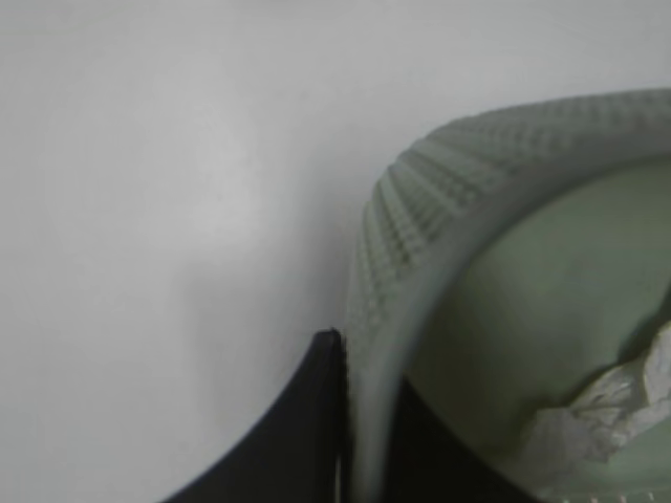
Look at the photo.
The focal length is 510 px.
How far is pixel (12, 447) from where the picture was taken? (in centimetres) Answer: About 20.4 centimeters.
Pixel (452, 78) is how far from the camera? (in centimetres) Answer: About 20.0 centimeters.
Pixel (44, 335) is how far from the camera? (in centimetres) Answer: About 19.9 centimeters.
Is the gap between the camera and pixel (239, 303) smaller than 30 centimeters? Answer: Yes.
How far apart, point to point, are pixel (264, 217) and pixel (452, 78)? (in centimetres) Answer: About 9.1 centimeters.
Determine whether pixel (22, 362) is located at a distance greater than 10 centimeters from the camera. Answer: Yes.
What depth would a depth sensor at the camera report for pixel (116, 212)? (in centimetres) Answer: About 19.6 centimeters.
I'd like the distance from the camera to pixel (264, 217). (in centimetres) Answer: About 20.1 centimeters.
